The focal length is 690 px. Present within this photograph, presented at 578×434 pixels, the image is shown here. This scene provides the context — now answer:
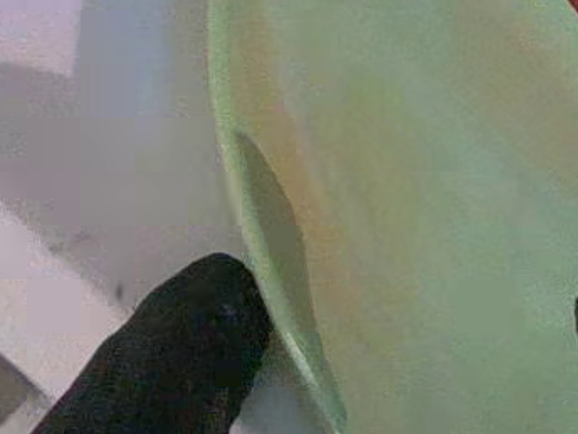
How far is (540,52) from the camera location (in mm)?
229

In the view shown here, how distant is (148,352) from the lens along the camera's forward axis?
7.4 centimetres

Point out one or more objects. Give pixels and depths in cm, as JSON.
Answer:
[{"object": "plate", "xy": [486, 184], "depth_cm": 17.6}]

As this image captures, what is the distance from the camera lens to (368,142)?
0.14 m

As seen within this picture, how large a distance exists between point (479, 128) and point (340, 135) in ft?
0.22

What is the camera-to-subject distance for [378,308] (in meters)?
0.12

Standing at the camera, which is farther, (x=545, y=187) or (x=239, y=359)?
(x=545, y=187)

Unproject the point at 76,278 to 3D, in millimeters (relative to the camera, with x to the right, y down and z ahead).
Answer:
(-30, 9, 100)

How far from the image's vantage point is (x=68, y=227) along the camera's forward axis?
0.10 m

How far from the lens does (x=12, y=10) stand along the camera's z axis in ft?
0.37

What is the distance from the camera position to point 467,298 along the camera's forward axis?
145mm

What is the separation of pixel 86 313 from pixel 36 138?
2.7cm

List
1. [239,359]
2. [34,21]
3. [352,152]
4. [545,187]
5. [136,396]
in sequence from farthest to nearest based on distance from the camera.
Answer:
[545,187] → [352,152] → [34,21] → [239,359] → [136,396]

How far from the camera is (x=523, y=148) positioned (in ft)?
0.66

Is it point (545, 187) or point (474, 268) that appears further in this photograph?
point (545, 187)

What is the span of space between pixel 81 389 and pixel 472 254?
0.351 ft

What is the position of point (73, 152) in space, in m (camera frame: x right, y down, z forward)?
(-0.033, -0.010, 0.108)

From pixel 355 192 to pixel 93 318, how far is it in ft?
0.18
